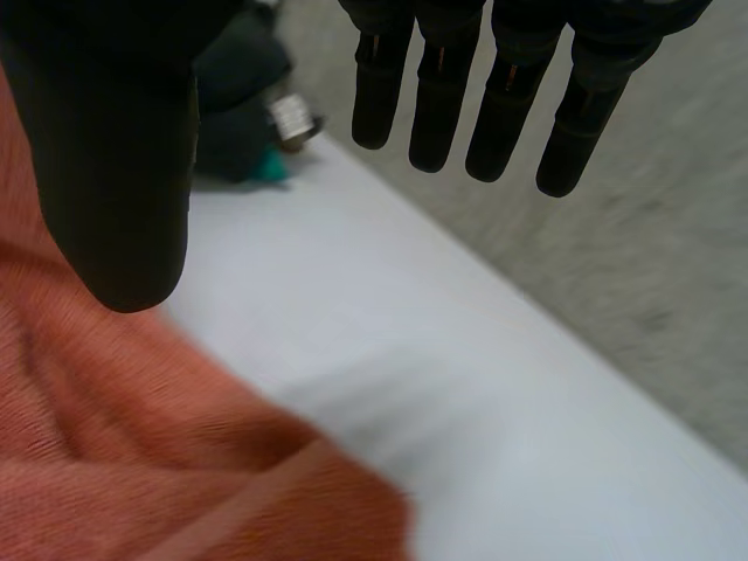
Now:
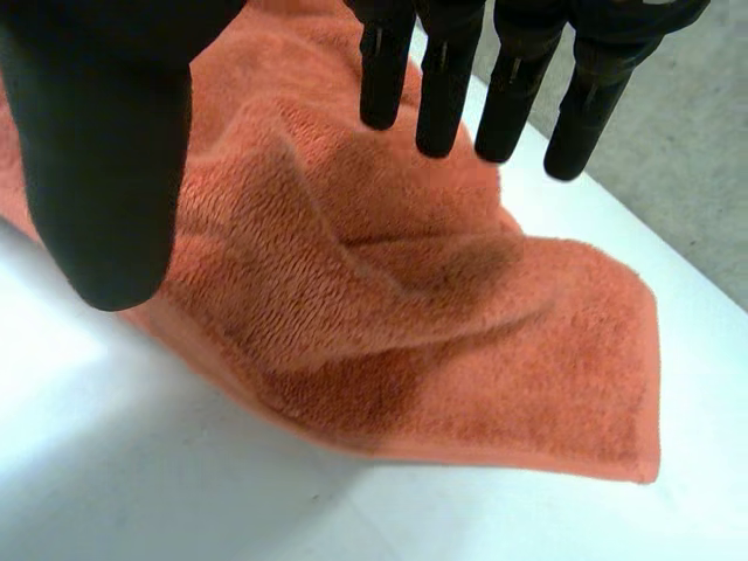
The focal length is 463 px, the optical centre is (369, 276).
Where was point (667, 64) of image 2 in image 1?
[722, 286]
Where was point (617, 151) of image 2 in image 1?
[677, 372]
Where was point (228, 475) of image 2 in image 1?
out of view
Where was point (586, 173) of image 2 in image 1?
[642, 393]
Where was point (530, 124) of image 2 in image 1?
[571, 335]
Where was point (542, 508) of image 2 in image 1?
out of view
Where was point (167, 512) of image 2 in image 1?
out of view
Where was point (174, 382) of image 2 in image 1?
out of view
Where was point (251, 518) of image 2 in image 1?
out of view
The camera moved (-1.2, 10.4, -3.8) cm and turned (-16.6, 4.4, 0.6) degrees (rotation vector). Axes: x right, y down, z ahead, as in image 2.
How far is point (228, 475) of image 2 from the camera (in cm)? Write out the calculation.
Same point in image 1: out of view, so can't triangulate
Depth: about 14.9 cm
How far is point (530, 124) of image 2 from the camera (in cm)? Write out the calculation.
Same point in image 1: (571, 335)
Lens distortion: small
Corrected for the turn = (571, 335) rotated by (16.6, -4.4, -0.6) degrees = (531, 198)
Disparity in y = 198 - 124 = 74 px
Pixels from centre = 198 - 276 = -78 px
Depth = (focal length * move down - pixels from centre * move ahead) / disparity = (463 * 10.4 - (-78) * (-3.8)) / 74 = (4815.2 - 296.4) / 74 = 4518.8 / 74 = 61.1 cm
